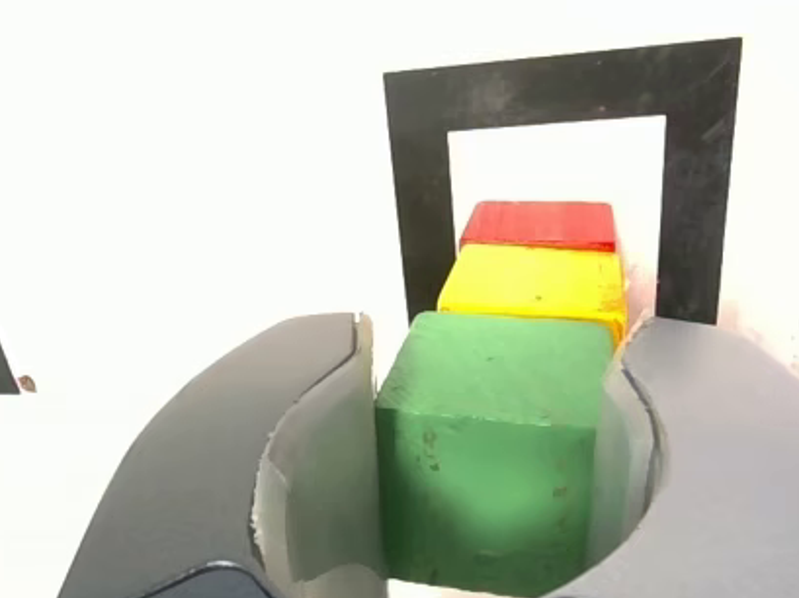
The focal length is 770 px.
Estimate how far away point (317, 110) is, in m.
0.23
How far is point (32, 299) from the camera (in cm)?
29.3
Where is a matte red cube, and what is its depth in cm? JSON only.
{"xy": [555, 225], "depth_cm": 20.7}
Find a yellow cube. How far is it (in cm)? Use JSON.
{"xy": [493, 280], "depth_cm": 17.4}
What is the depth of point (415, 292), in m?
0.25
